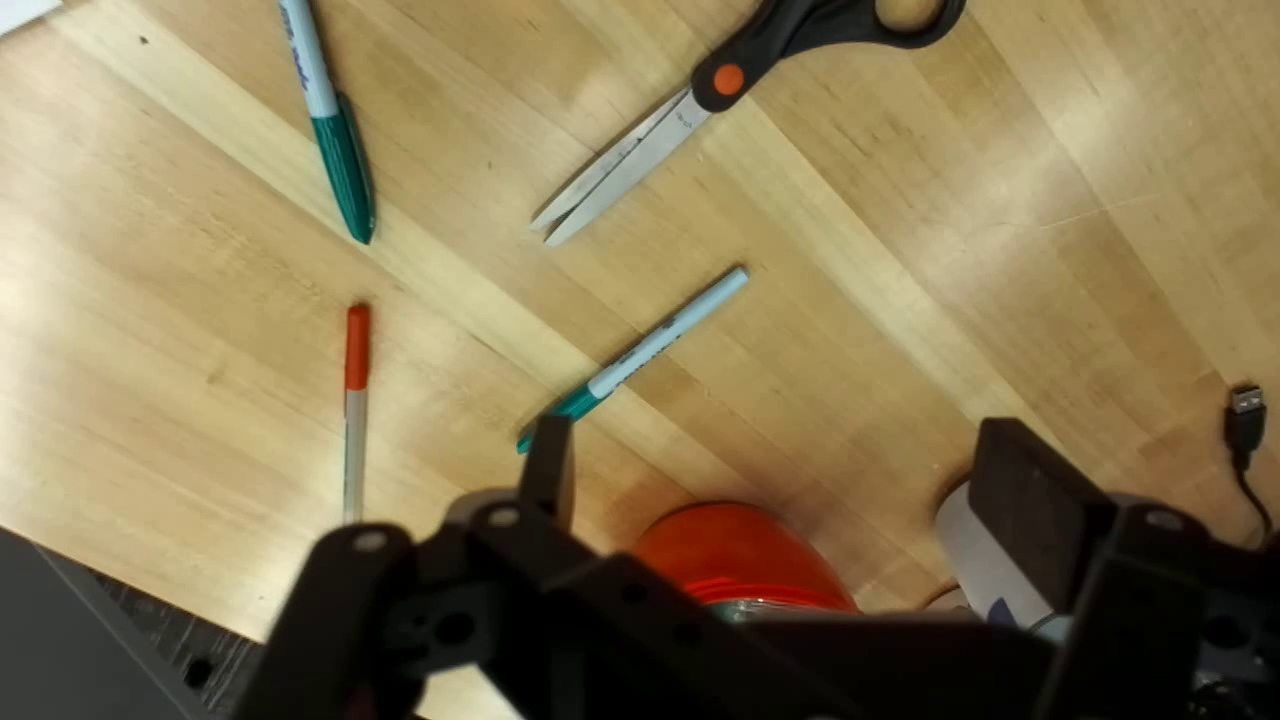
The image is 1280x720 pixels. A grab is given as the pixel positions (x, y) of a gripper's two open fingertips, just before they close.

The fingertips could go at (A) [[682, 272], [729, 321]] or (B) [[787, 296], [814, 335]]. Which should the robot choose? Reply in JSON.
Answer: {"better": "A", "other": "misses"}

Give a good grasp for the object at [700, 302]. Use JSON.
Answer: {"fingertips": [[632, 316], [678, 356]]}

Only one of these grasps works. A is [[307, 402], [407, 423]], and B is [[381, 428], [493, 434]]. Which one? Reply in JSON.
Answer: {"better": "A", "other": "misses"}

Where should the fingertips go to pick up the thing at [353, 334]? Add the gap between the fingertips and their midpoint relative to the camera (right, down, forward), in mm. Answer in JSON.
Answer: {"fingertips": [[325, 402], [391, 412]], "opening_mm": 30, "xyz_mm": [-135, 22, 352]}

